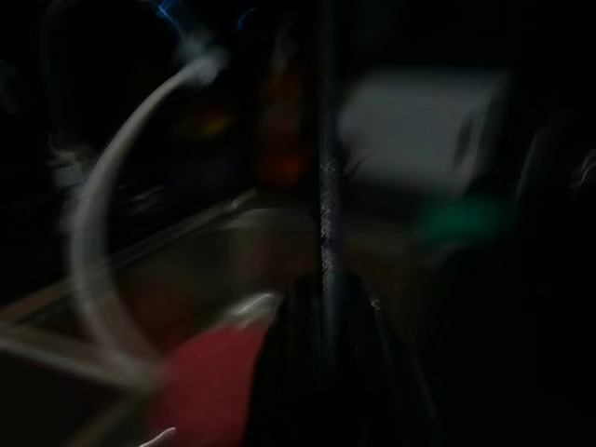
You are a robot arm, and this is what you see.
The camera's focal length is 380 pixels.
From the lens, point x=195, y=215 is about 591 mm away.
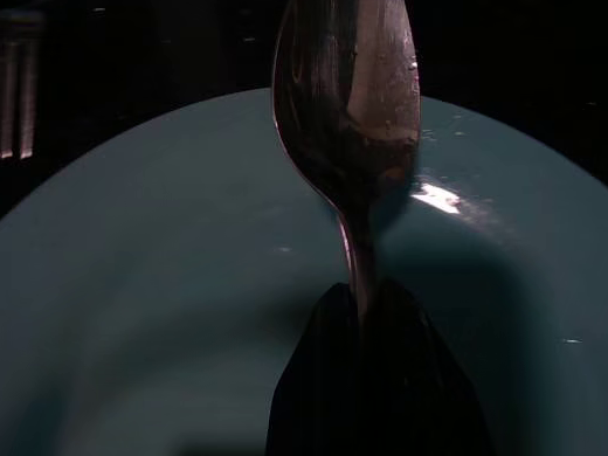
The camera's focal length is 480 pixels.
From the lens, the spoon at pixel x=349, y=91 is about 110 mm away.
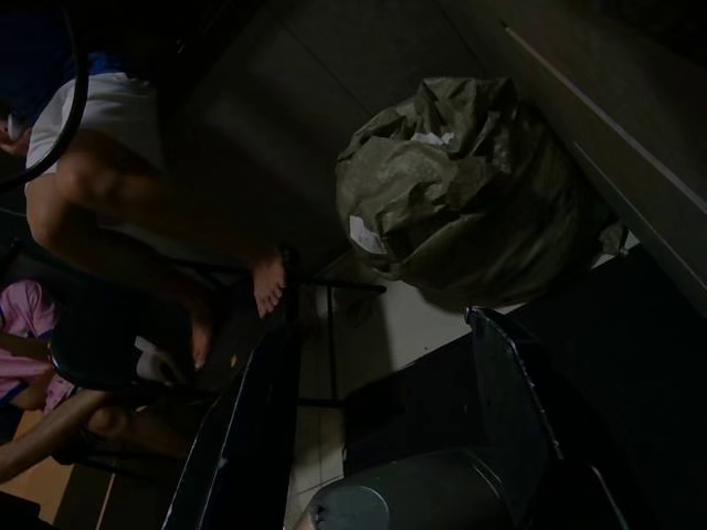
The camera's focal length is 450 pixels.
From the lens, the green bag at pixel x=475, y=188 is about 834 mm away.
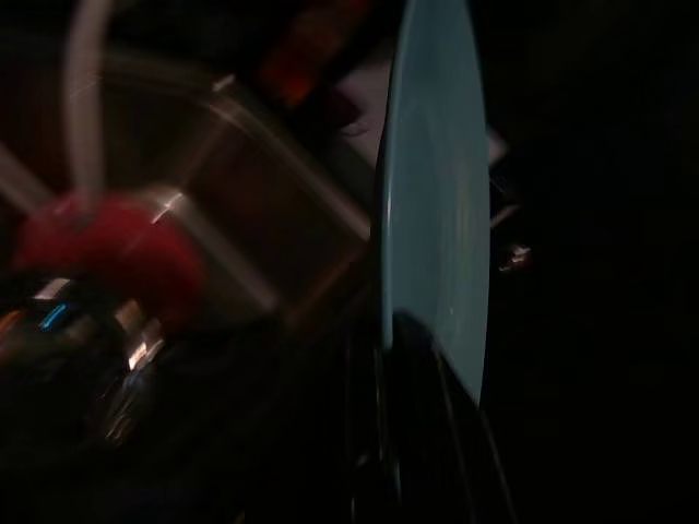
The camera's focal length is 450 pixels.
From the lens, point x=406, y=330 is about 94 mm away.
